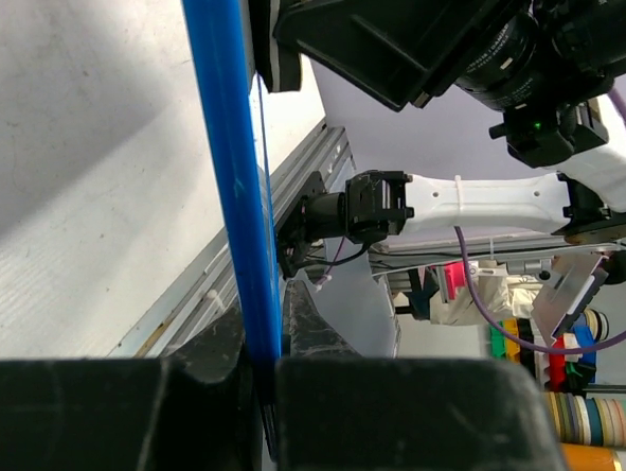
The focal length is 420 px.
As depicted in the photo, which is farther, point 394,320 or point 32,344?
point 394,320

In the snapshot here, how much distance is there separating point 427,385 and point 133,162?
0.33 metres

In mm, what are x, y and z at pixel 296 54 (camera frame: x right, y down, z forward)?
(-8, -86, 198)

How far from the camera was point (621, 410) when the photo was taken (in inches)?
87.53

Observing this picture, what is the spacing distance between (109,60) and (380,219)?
33.0 centimetres

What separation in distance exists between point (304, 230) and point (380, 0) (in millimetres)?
402

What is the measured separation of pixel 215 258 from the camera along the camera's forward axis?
40.7 centimetres

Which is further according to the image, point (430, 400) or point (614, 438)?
point (614, 438)

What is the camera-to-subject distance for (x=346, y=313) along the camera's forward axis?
2.413ft

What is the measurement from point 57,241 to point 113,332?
75mm

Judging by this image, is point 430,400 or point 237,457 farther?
point 237,457

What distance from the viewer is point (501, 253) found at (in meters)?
0.82

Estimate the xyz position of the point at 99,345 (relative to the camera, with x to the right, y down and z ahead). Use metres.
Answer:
(-0.145, 0.074, 0.273)

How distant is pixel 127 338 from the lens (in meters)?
0.30

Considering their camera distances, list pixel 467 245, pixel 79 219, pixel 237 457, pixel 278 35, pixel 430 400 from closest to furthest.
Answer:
1. pixel 430 400
2. pixel 237 457
3. pixel 278 35
4. pixel 79 219
5. pixel 467 245

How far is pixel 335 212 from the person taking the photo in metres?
0.56

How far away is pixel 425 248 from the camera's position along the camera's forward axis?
2.854 feet

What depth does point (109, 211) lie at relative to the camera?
293mm

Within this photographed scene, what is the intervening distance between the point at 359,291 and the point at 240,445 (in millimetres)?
757

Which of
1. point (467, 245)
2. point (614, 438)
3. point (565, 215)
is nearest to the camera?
point (565, 215)

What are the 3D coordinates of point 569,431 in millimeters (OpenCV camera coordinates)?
(1347, 1027, 2202)

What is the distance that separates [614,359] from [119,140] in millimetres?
3164

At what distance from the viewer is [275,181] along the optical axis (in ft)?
1.78
